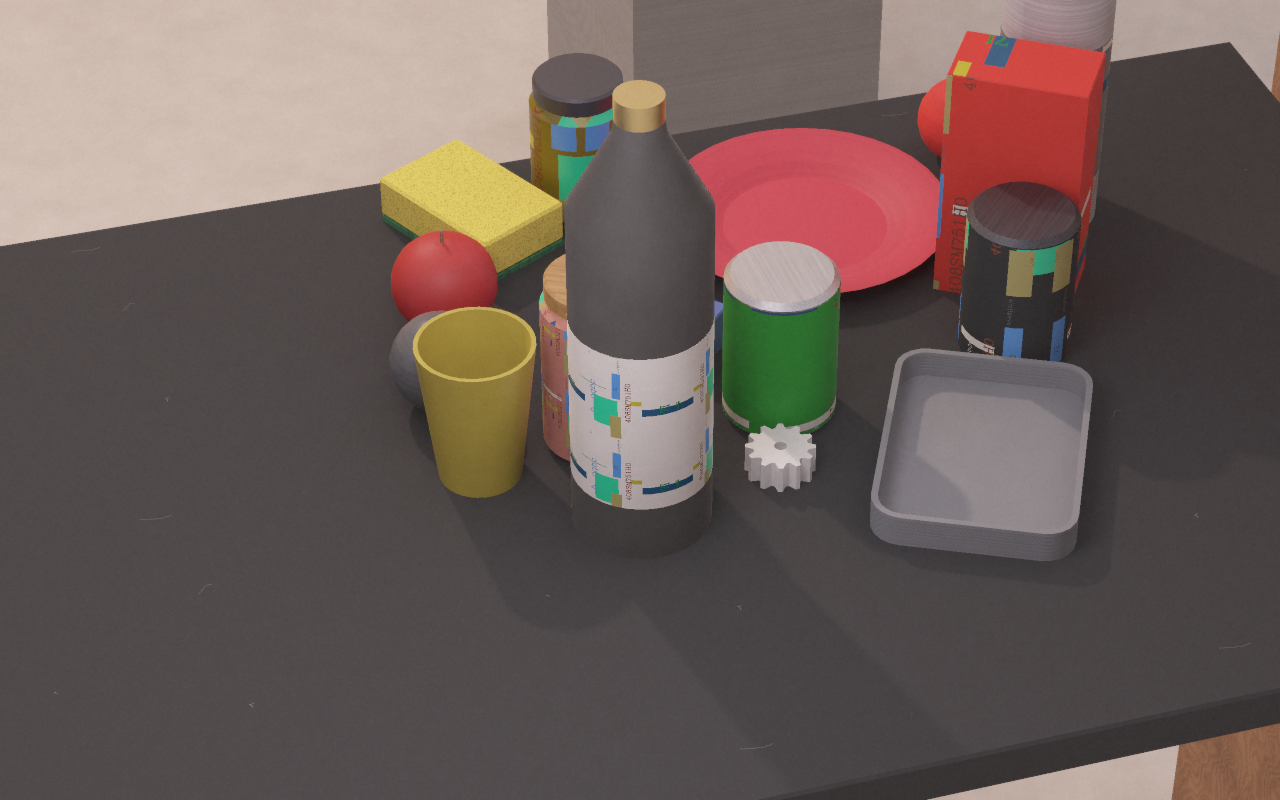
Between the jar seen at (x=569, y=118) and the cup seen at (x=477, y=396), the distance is 31 cm.
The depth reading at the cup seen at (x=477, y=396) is 193 cm.
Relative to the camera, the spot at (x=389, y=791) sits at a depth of 179 cm.
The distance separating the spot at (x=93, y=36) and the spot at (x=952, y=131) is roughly 217 cm.
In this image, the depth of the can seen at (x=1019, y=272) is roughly 203 cm.
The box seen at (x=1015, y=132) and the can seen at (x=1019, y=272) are 10 cm apart.
